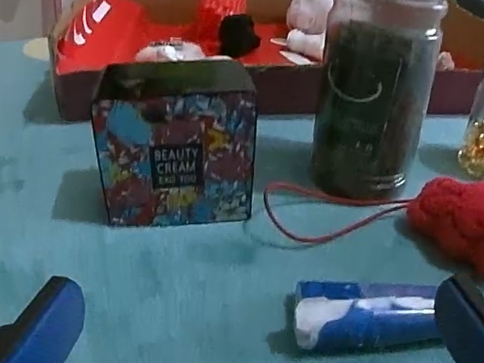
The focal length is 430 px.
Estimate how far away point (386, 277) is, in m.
0.173
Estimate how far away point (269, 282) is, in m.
0.168
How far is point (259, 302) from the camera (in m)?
0.159
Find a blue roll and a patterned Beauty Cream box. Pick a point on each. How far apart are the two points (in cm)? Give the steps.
Blue roll: at (335, 316), depth ≈ 13.4 cm
Patterned Beauty Cream box: at (173, 128), depth ≈ 17.0 cm
Gap in the image plane ≈ 8.9 cm
Depth gap = 17.0 − 13.4 = 3.6 cm
Straight-line distance = √(gap in the image plane² + depth gap²) = √(8.9² + 3.6²) = 9.6 cm
